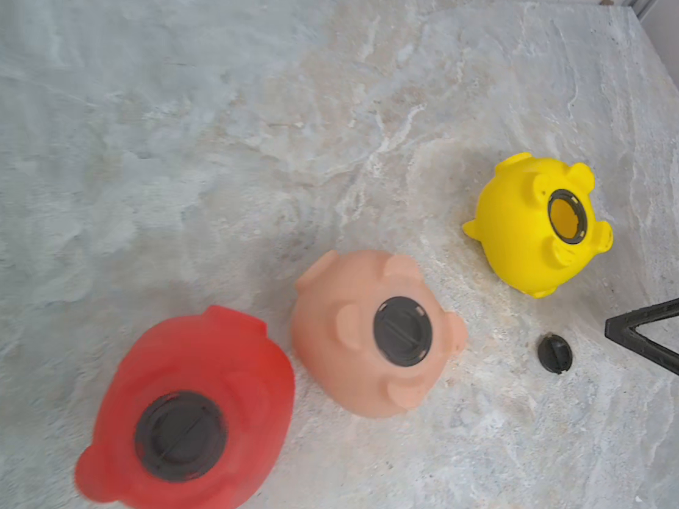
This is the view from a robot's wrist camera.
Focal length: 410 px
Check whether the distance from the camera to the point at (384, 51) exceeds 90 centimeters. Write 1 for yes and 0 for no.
0
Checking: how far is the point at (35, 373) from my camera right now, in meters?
0.312 meters
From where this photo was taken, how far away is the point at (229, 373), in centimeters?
23.4 centimeters
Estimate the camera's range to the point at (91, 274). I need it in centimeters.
34.5 centimeters
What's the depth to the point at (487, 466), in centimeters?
31.3 centimeters
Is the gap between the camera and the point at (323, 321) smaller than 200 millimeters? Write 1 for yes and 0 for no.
0
